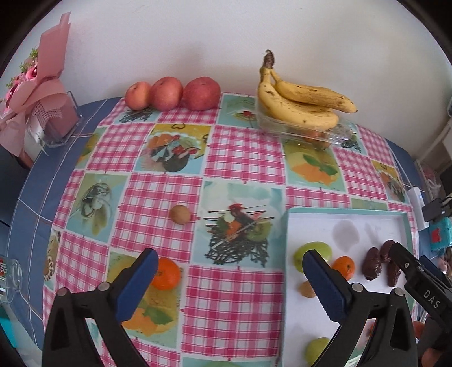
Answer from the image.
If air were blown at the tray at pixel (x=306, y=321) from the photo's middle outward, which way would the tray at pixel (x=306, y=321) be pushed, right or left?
right
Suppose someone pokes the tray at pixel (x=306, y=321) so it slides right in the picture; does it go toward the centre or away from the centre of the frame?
away from the centre
